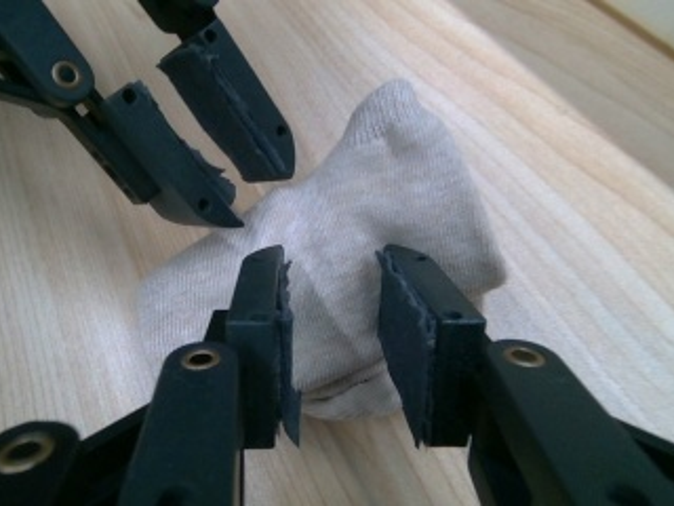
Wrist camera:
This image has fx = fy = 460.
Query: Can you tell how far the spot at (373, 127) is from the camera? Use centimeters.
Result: 9.2 cm
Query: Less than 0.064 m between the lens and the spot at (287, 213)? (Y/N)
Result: N
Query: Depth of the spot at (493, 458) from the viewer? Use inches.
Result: 2.7 in
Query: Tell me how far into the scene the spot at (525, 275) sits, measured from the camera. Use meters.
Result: 0.138 m
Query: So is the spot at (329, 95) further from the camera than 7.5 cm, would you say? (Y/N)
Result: Y
